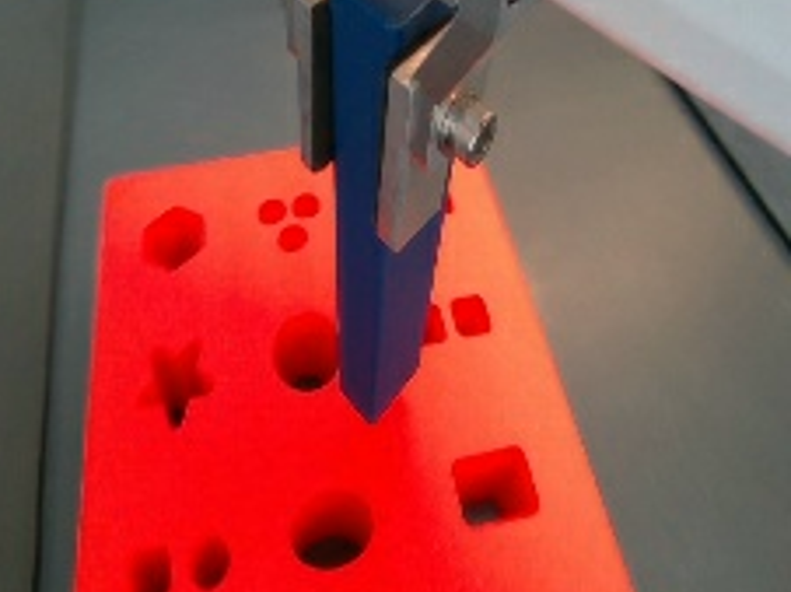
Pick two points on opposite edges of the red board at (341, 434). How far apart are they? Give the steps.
True span: about 23.0 cm
Edge pixels: (87, 449), (573, 421)
Span in pixels = sqrt((573 - 87)^2 + (449 - 421)^2) = 487 px
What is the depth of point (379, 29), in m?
0.113
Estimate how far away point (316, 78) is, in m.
0.132
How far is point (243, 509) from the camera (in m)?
0.241
